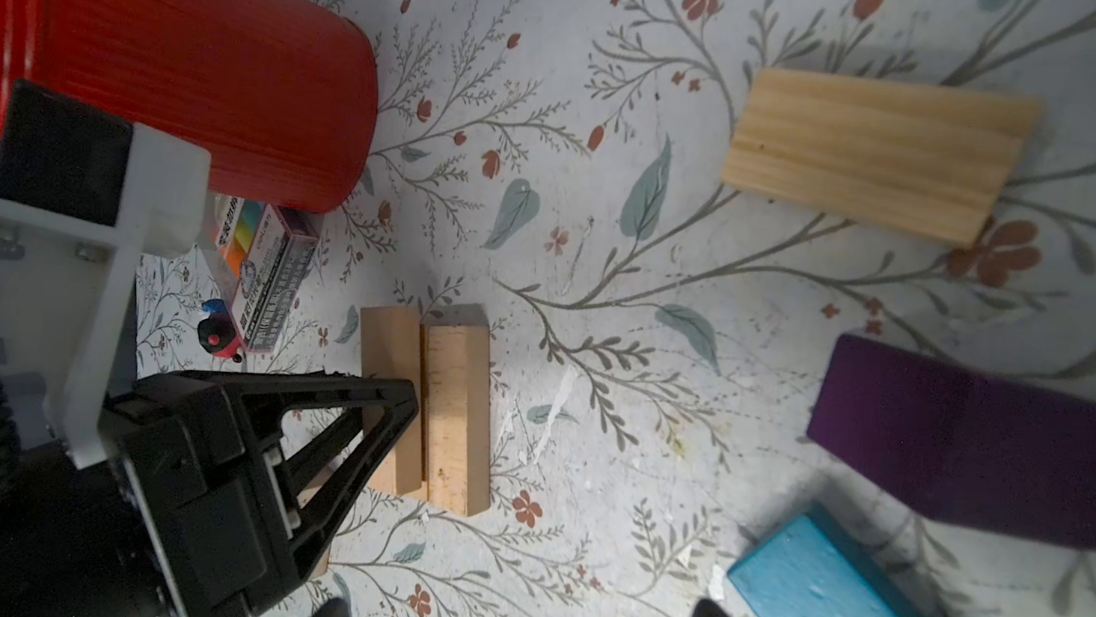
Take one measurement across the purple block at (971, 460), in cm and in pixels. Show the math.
Actual size ~ 2.9 cm
Edge pixels: (954, 525), (995, 377)
Apparent size = sqrt((995 - 954)**2 + (525 - 377)**2) = 154 px
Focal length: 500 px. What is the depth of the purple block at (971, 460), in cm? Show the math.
Distance from the camera = focal length * actual size / apparent size = 500 * 2.9 / 154 = 9.4 cm
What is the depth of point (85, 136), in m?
0.133
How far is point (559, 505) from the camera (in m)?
0.197
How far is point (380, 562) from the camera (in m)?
0.272
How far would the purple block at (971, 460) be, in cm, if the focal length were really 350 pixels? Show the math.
Distance from the camera = focal length * actual size / apparent size = 350 * 2.9 / 154 = 6.6 cm
